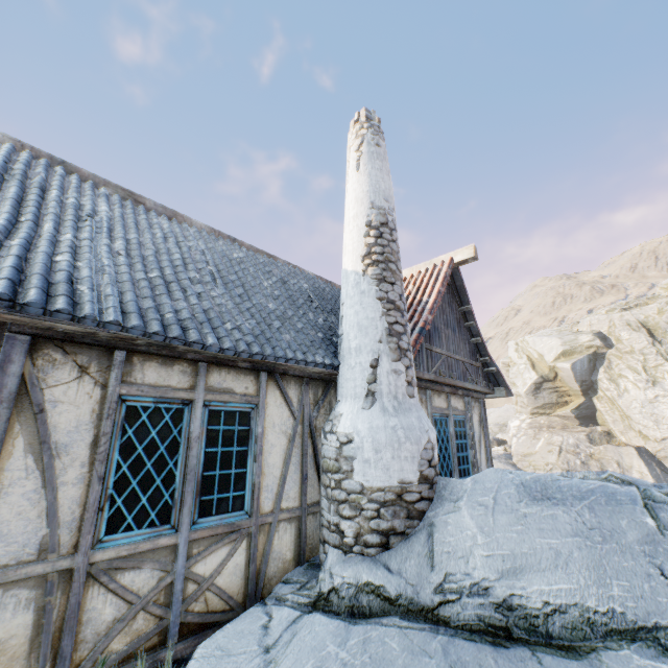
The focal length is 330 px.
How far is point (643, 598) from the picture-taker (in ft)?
9.10

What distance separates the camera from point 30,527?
8.79 ft

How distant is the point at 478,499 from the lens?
3.96 meters

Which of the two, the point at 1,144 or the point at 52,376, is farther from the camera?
the point at 1,144

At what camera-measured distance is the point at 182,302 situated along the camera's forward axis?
3.93 metres

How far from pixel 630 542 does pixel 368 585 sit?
8.35ft

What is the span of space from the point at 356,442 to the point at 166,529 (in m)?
2.24

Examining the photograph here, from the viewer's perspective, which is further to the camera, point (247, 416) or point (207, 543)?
point (247, 416)

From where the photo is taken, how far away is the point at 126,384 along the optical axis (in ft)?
11.0

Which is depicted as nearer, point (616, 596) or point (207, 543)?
point (616, 596)

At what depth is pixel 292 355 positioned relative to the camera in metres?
4.43

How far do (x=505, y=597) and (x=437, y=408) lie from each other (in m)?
3.71

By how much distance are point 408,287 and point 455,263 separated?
3.82 feet

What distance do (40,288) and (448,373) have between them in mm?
6499

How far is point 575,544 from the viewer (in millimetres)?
3256

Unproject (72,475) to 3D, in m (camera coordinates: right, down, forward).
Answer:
(-2.29, 1.24, 2.93)

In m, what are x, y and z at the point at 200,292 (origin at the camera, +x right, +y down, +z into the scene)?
(-1.79, -0.55, 4.49)

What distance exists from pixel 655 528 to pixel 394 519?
2508mm

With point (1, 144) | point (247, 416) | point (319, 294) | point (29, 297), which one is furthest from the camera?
point (319, 294)

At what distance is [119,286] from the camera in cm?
348

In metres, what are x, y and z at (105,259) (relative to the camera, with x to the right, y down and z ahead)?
(-2.53, -0.83, 3.71)

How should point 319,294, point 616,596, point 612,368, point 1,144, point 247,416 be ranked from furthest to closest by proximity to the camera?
point 612,368 → point 319,294 → point 1,144 → point 247,416 → point 616,596

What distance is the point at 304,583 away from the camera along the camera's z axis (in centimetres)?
395
